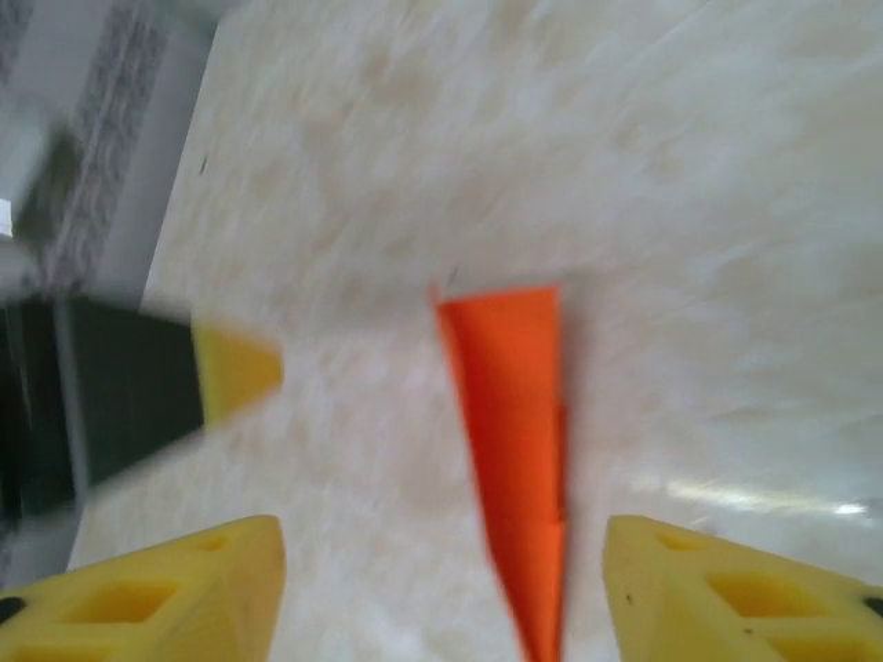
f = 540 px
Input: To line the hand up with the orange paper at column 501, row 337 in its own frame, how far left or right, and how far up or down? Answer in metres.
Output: right by 0.029 m, down by 0.043 m
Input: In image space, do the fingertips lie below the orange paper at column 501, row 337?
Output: yes
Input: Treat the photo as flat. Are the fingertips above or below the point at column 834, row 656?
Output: above
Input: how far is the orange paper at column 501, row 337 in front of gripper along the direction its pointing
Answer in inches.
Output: 6.7 in
